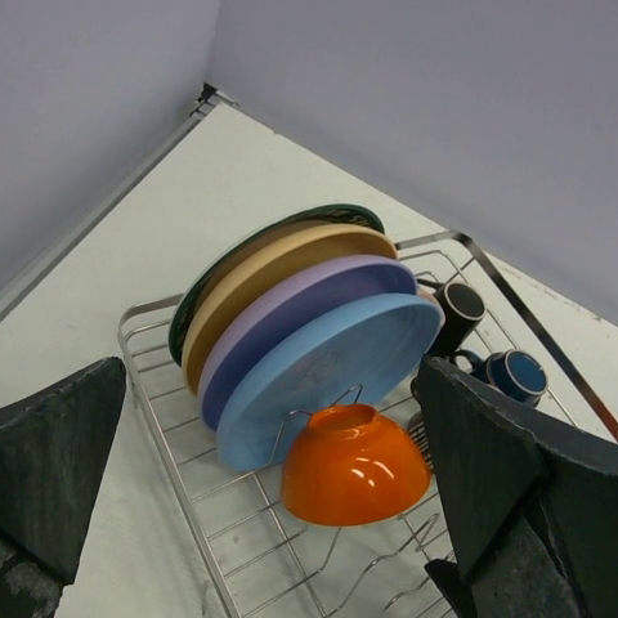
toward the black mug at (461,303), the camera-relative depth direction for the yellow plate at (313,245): farther
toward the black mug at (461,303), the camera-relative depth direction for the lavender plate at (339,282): farther
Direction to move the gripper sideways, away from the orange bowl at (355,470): left.
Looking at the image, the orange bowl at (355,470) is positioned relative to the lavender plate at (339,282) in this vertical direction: down.
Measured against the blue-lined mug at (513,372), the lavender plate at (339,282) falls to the left in the image.
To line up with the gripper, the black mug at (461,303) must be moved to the left in this image.
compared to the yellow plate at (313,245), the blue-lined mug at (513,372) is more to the right in this shot.
